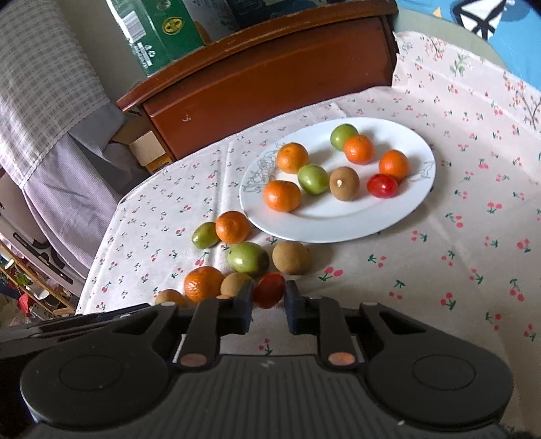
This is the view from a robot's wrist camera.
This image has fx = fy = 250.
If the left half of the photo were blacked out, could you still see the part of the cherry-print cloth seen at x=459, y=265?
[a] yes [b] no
a
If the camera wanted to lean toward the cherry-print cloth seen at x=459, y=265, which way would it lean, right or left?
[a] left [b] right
b
